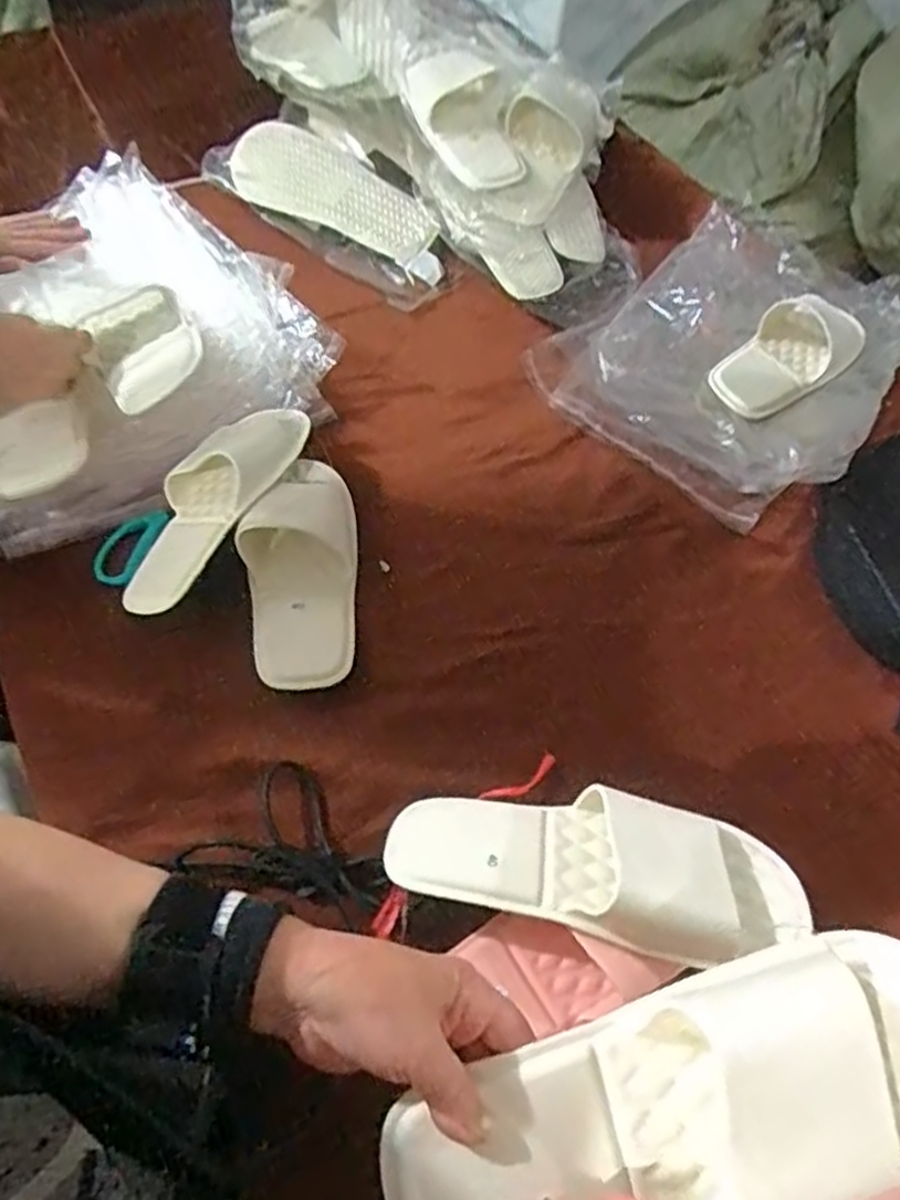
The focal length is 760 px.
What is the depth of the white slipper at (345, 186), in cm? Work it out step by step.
Opposite edges: (235, 148), (437, 234)
Physical size across the view ≈ 26.0 cm
Apparent size = √((437 - 235)² + (234 - 148)²) = 220 px
Depth = focal length · physical size / apparent size = 760 · 26.0 / 220 = 89.8 cm
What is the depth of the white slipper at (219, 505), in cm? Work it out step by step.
Opposite edges: (293, 409), (126, 612)
Physical size across the view ≈ 23.3 cm
Apparent size = √((293 - 126)² + (612 - 409)²) = 263 px
Depth = focal length · physical size / apparent size = 760 · 23.3 / 263 = 67.3 cm
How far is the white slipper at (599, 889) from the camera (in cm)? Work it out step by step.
Opposite edges: (394, 819), (812, 932)
Physical size across the view ≈ 29.5 cm
Apparent size = √((812 - 394)² + (932 - 819)²) = 433 px
Depth = focal length · physical size / apparent size = 760 · 29.5 / 433 = 51.8 cm
